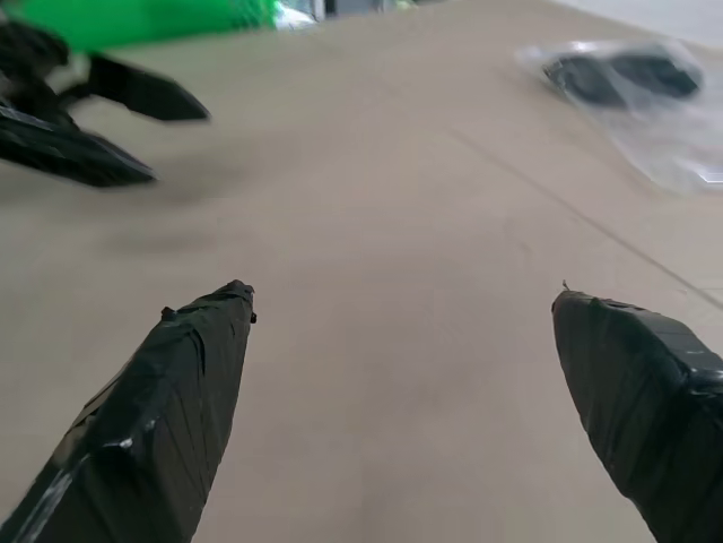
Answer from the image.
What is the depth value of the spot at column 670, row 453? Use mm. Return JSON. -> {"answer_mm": 63}
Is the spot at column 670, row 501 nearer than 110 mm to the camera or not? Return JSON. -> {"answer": true}
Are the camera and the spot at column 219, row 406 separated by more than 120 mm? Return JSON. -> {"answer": false}
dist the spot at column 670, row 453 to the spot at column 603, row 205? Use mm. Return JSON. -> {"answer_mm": 245}
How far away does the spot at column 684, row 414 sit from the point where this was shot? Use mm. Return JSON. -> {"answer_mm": 60}
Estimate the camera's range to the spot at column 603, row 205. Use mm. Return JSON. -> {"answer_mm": 273}
